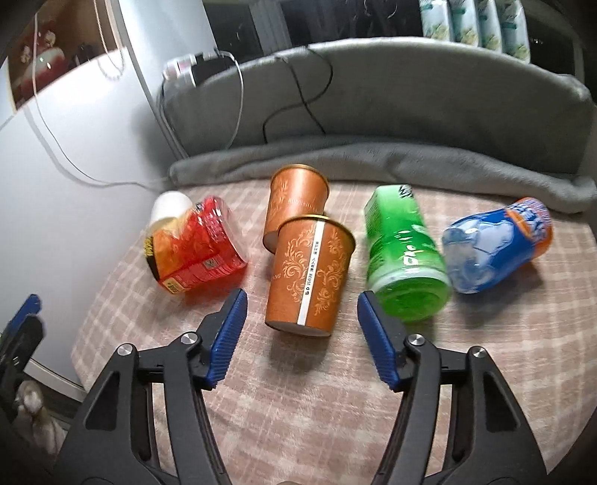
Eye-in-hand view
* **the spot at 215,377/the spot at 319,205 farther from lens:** The spot at 319,205
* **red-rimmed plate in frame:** Nope
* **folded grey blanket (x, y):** 373,157
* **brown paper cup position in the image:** 309,276
